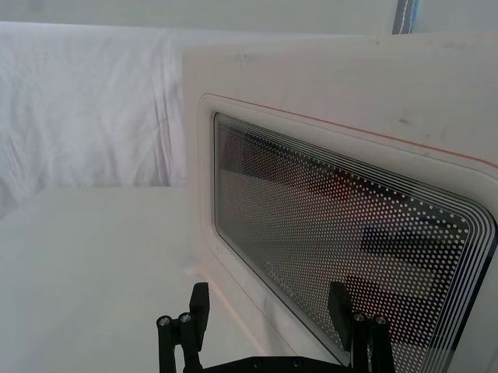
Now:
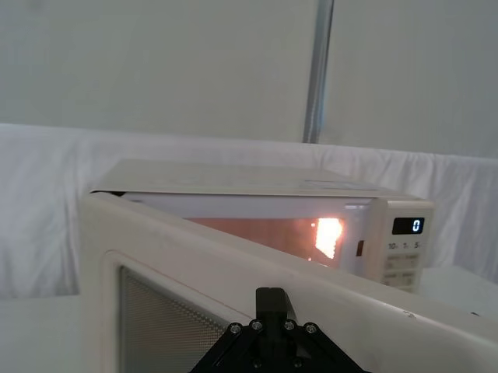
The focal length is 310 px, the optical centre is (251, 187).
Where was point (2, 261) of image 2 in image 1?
[108, 156]
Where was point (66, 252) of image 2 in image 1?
[158, 150]
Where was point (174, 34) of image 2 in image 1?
out of view
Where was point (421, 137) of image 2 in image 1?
out of view
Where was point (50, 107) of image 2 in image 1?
[132, 17]
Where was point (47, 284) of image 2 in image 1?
[144, 179]
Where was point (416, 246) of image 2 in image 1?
out of view
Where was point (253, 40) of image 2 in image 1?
out of view
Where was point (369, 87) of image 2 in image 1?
out of view
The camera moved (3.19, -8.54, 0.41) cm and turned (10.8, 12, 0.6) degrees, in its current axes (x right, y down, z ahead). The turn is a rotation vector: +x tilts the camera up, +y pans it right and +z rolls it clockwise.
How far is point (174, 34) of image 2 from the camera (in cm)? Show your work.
Same point in image 1: out of view, so can't triangulate
Depth ≈ 81.6 cm
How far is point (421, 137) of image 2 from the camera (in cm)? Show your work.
Same point in image 1: out of view, so can't triangulate
Depth ≈ 110.1 cm
